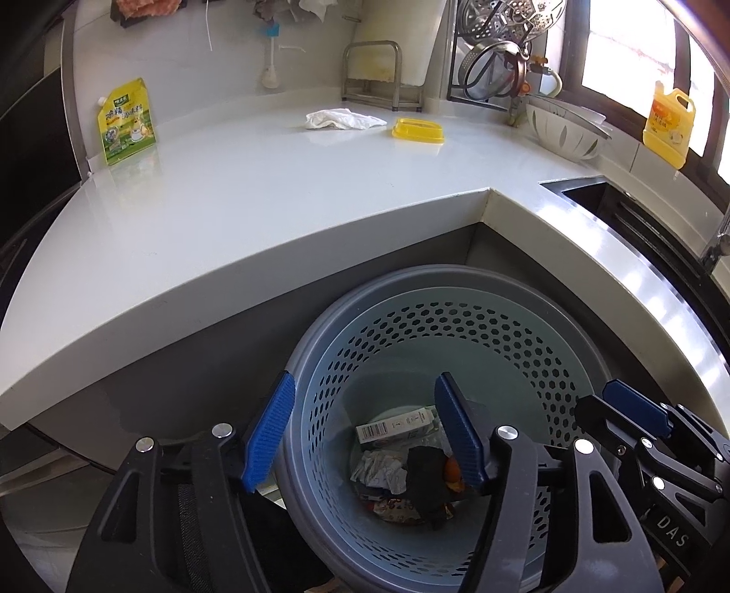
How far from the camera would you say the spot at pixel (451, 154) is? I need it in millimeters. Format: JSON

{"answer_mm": 276}

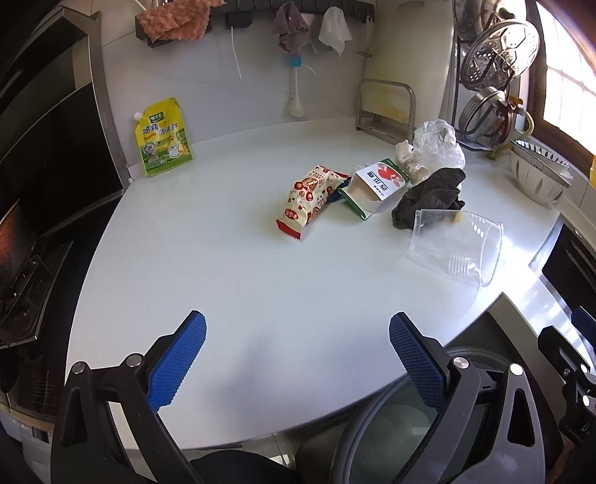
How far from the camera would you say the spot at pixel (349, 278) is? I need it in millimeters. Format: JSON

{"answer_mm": 210}

